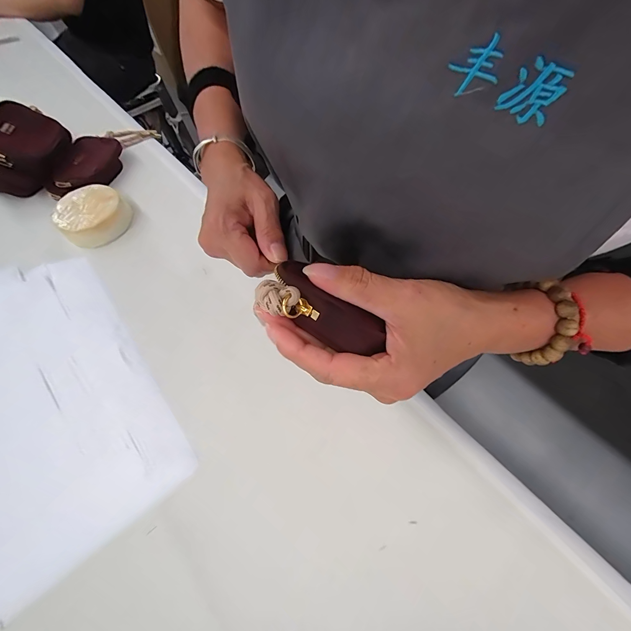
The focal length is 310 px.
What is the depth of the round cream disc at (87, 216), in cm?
45.8
